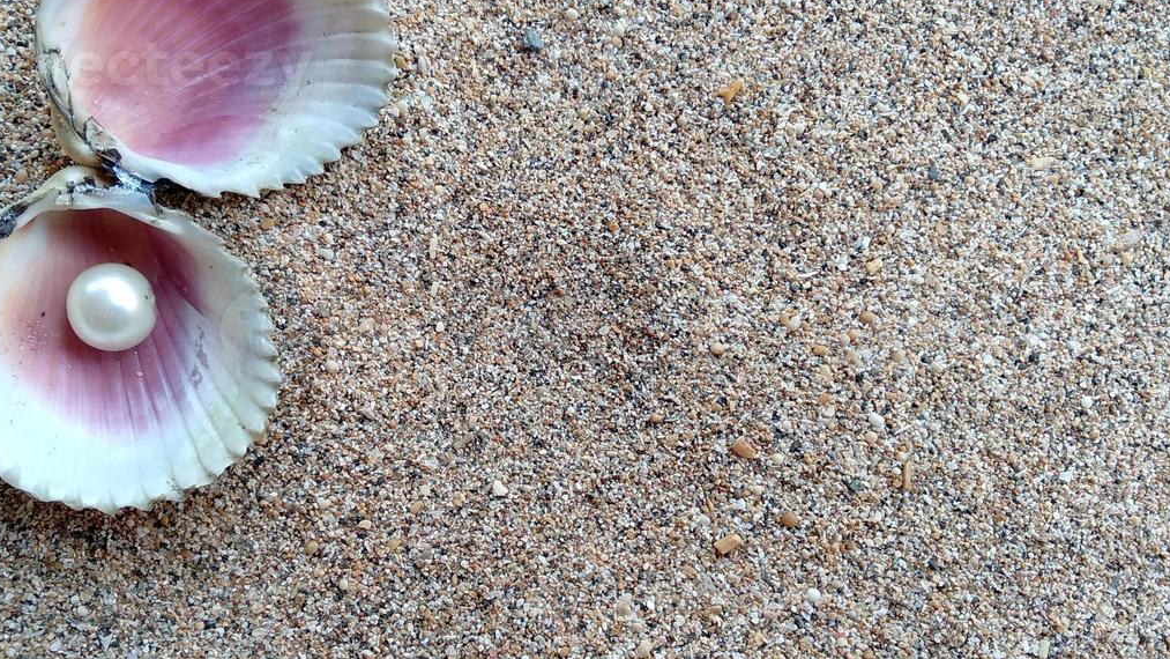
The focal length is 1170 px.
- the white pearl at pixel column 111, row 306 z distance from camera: 0.103 m
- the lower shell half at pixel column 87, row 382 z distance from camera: 0.109 m
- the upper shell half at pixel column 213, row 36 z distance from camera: 0.112 m
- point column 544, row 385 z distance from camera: 0.114 m
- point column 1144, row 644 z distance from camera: 0.115 m
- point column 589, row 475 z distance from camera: 0.113 m
